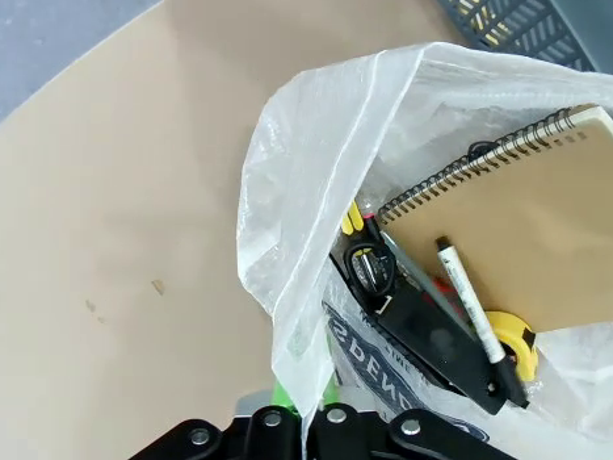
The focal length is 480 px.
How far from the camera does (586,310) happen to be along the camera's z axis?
0.862ft

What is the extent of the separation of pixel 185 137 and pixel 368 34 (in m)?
0.17

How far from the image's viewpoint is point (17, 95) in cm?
120.6

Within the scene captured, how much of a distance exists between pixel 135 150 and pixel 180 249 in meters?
0.08

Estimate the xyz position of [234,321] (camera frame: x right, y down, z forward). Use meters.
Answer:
(-0.055, 0.069, 0.356)

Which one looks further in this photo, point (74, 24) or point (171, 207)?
point (74, 24)

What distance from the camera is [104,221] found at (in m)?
0.35

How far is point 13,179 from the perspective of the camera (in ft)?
1.12

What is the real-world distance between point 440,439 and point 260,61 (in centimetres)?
32.1

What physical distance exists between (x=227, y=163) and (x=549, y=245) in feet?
0.76

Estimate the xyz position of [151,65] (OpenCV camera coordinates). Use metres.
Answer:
(-0.123, -0.130, 0.348)

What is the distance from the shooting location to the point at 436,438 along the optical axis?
96 millimetres

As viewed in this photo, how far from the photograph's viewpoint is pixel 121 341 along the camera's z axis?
1.148 feet

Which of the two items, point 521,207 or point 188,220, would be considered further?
point 188,220

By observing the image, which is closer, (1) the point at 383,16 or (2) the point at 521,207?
(2) the point at 521,207

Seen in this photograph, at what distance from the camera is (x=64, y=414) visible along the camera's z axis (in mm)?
346

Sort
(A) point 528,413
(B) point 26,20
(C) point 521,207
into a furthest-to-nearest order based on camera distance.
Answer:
(B) point 26,20
(A) point 528,413
(C) point 521,207

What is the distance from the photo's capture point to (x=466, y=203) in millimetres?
269

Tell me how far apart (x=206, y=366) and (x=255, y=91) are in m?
0.21

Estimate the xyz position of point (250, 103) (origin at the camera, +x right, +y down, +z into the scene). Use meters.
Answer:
(-0.044, -0.097, 0.355)

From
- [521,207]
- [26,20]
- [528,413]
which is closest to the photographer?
[521,207]

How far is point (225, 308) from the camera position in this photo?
1.167 ft

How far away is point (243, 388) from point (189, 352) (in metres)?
0.05
